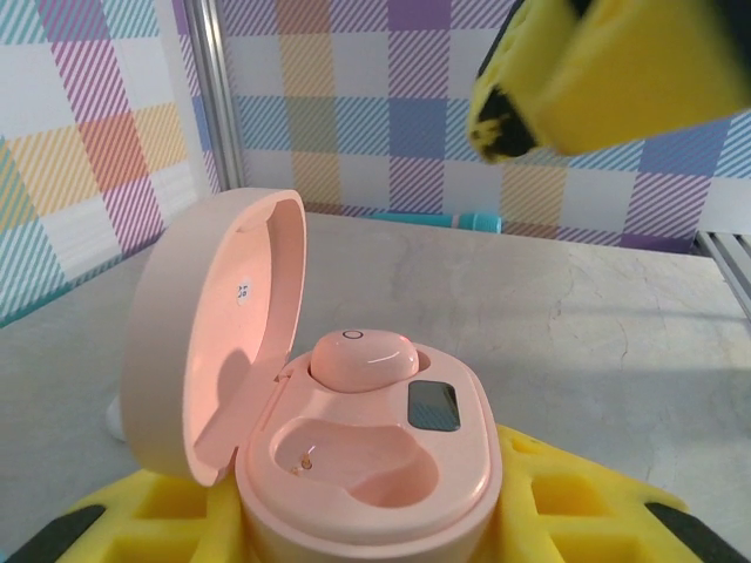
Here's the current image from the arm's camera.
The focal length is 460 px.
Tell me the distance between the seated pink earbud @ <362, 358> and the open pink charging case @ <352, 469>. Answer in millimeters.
The distance of the seated pink earbud @ <362, 358> from the open pink charging case @ <352, 469> is about 23 millimeters.

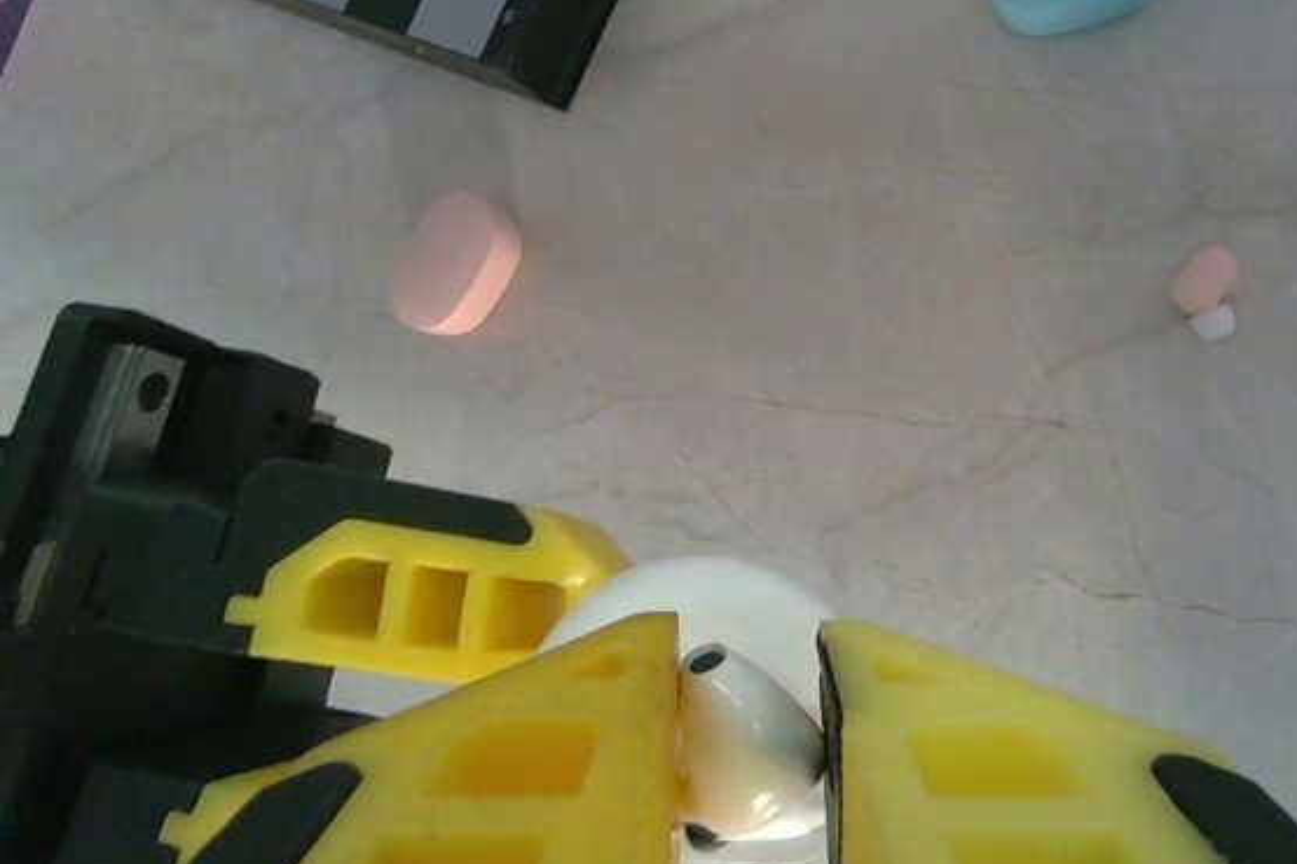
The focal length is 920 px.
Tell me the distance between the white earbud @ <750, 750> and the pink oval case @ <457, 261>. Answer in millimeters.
The distance of the white earbud @ <750, 750> from the pink oval case @ <457, 261> is about 309 millimeters.

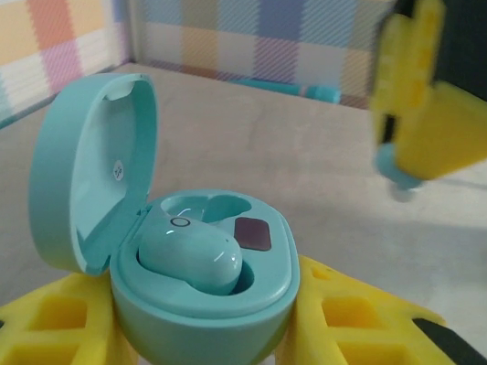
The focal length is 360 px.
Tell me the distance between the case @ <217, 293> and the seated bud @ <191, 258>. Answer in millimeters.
The distance of the case @ <217, 293> from the seated bud @ <191, 258> is about 8 millimeters.

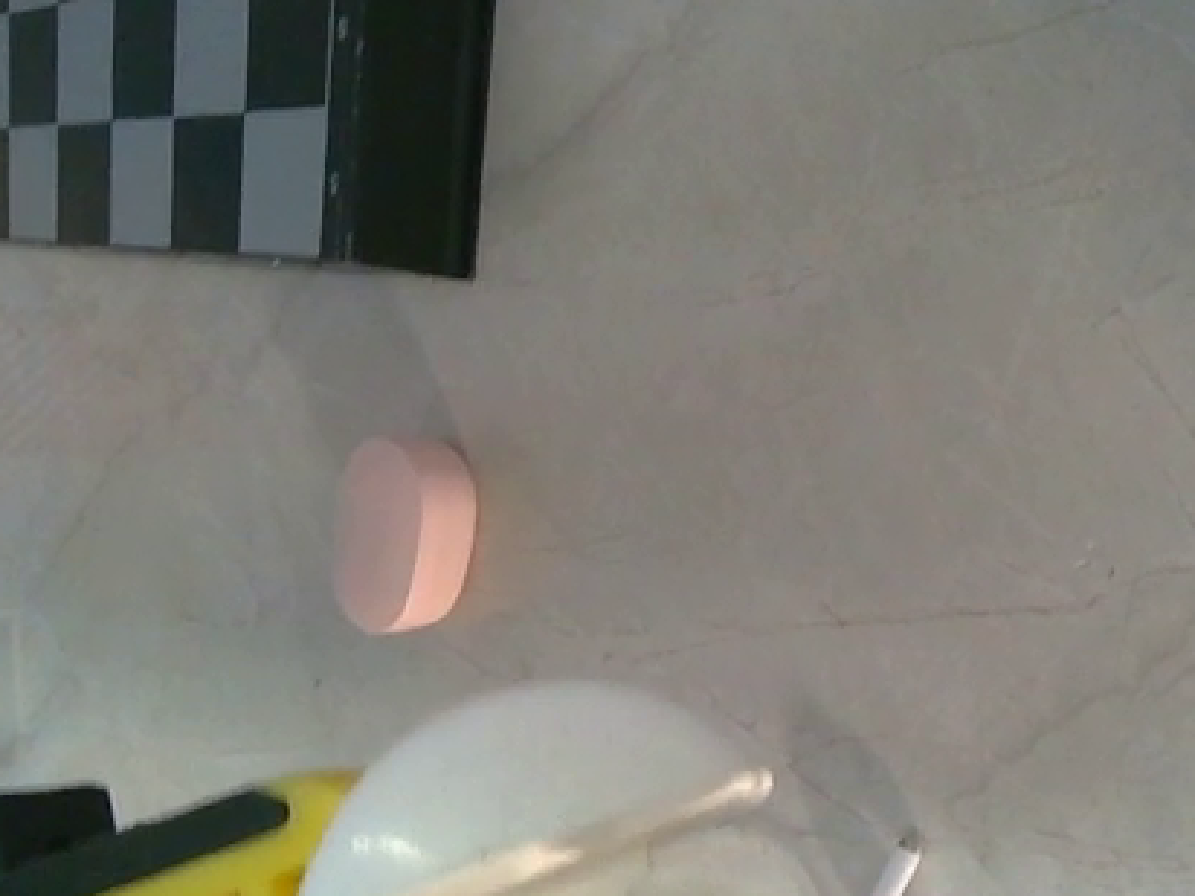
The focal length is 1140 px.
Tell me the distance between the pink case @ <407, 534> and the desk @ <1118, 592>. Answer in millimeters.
The distance of the pink case @ <407, 534> from the desk @ <1118, 592> is about 195 millimeters.

